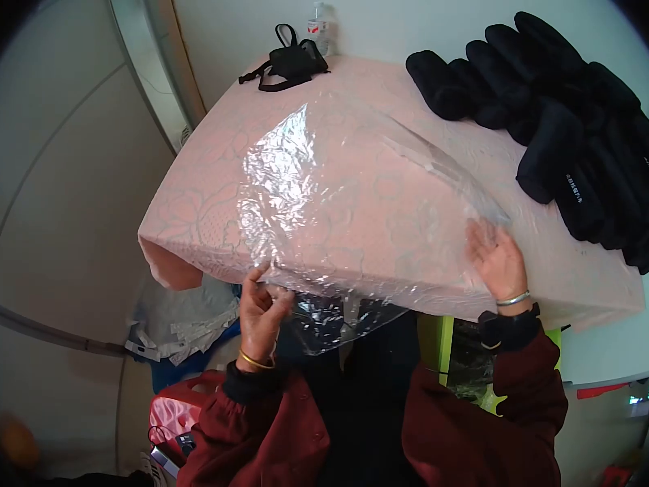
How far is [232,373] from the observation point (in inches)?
11.78

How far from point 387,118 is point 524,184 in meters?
0.370

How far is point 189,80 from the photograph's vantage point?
81.2 cm

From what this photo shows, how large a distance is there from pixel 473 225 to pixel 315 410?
37.4 cm

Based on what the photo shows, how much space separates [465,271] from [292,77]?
0.643 meters

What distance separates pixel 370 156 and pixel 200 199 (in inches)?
13.21

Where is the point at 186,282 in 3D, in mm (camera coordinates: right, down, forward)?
(-348, 96, 557)

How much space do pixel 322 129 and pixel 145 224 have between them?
418 millimetres

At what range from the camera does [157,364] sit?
2.704 feet

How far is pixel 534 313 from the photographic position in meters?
0.268

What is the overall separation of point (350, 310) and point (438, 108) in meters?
0.537

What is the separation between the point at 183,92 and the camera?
88.3cm

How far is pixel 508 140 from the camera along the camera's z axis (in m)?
0.544

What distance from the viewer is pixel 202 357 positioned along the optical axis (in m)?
0.883

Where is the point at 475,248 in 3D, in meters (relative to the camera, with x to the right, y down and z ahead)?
(0.248, 0.006, 0.356)

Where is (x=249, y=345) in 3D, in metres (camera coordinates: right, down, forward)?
(-0.105, 0.140, 0.314)

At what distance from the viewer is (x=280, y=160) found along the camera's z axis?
293mm

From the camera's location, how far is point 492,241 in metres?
0.335
